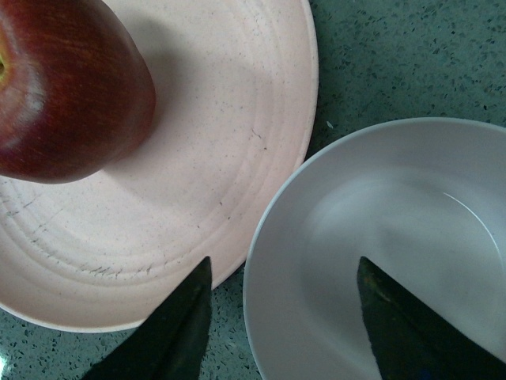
1. In a 1x2 grid whose cells are indexed by increasing x, which cell contains the apple located at (71,96), column 1 or column 0?
column 0
2. Swiping the apple located at (71,96) away from the gripper: right or left, from the camera's view?
left
